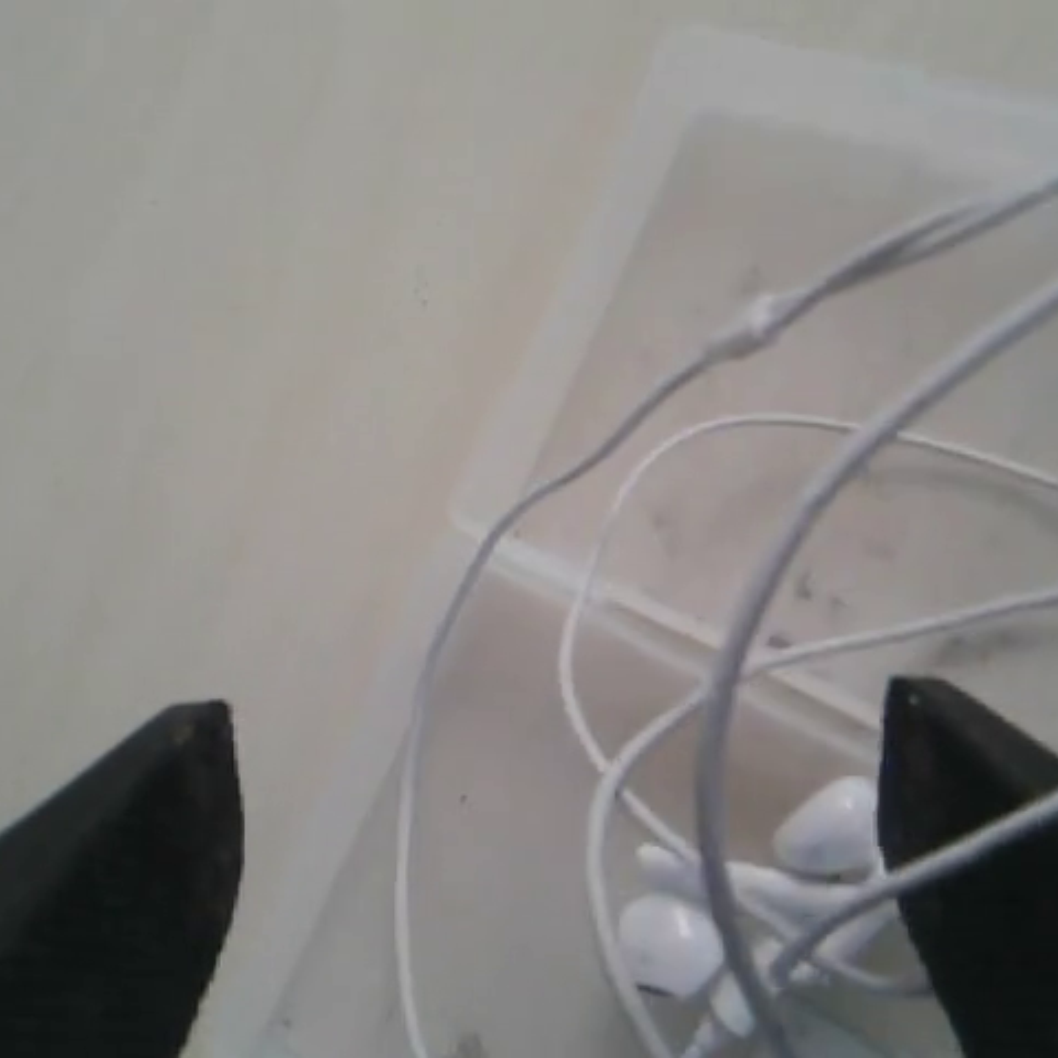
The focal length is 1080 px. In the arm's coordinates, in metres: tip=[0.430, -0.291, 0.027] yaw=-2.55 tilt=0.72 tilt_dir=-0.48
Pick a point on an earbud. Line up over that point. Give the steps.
Earbud: pixel (668, 942)
Spot straight below the gripper: (687, 768)
Gap right in the image ≈ -0.003 m
Gap up in the image ≈ -0.024 m
Image right, in the arm's axes = (cos(yaw), sin(yaw)) = (cos(-2.55), sin(-2.55)) = (-0.830, -0.558)
Image up, in the arm's axes = (-sin(yaw), cos(yaw)) = (0.558, -0.830)
Move = gap right × image right + gap up × image up = -0.003 × (-0.830, -0.558) + (-0.024) × (0.558, -0.830) = (-0.011, 0.022) m
Target = tip + move = (0.430, -0.291) + (-0.011, 0.022) = (0.419, -0.269) m
Distance to move = √((-0.011)² + 0.022²) = 0.025 m
Lined up to begin with (within 0.02 m)? 0.025 ≥ 0.02, so no
